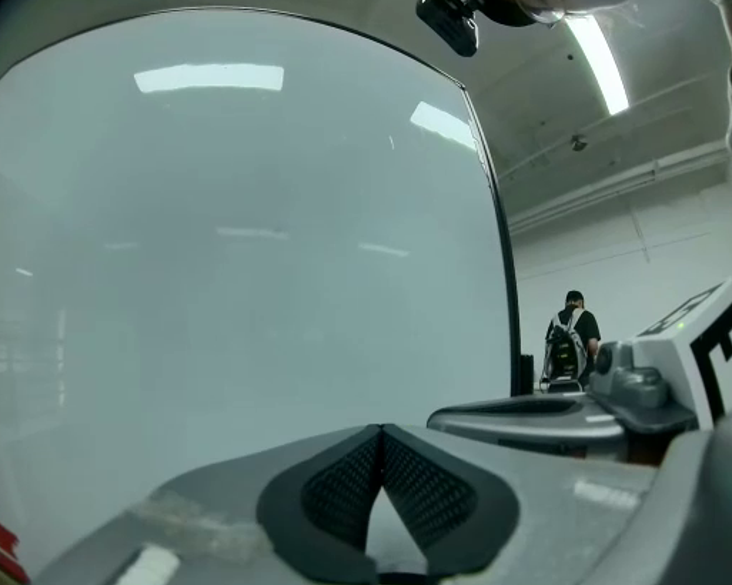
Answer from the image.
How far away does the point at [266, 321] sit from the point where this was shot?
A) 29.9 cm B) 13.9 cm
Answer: B
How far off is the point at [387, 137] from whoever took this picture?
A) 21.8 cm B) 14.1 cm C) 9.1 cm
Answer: A
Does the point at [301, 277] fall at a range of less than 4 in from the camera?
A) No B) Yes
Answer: A
